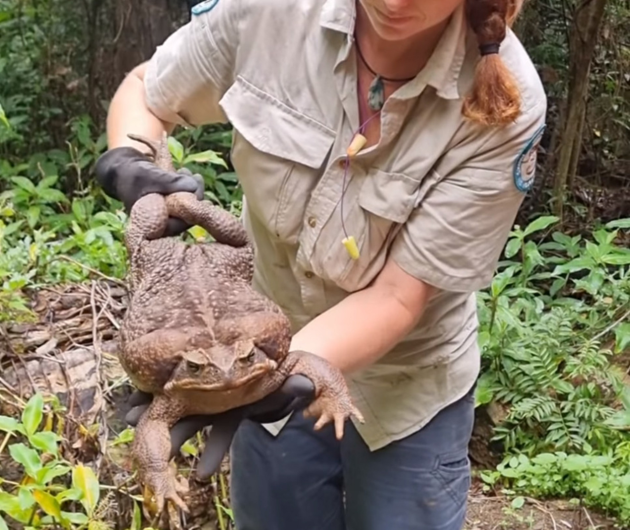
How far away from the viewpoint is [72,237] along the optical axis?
3859mm

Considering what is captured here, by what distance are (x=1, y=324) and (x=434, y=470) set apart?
1742 millimetres

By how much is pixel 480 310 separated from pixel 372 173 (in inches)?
84.0

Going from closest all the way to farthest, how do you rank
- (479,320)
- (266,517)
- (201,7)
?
(201,7), (266,517), (479,320)

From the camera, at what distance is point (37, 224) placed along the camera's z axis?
14.6 ft

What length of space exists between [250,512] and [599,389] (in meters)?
1.94

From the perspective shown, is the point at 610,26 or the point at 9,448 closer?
the point at 9,448

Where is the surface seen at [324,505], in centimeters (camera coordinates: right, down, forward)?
(3, 64, 240)

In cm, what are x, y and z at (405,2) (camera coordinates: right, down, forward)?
(16, -47, 161)

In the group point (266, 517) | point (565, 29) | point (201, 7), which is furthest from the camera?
point (565, 29)

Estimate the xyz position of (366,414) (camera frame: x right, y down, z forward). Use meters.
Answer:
(0.12, 0.36, 2.14)

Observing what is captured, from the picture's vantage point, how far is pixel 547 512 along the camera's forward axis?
3.50 metres

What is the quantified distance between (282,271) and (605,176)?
395 centimetres

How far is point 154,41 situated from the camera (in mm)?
5441

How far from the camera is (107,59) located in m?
5.61

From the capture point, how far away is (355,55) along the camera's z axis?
1863 mm

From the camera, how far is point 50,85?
575cm

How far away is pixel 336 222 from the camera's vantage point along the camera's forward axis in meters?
1.92

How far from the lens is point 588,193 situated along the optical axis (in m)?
5.38

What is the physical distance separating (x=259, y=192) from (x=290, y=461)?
28.8 inches

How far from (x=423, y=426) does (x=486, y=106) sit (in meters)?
0.82

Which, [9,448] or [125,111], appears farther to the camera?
[9,448]

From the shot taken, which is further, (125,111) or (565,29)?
(565,29)
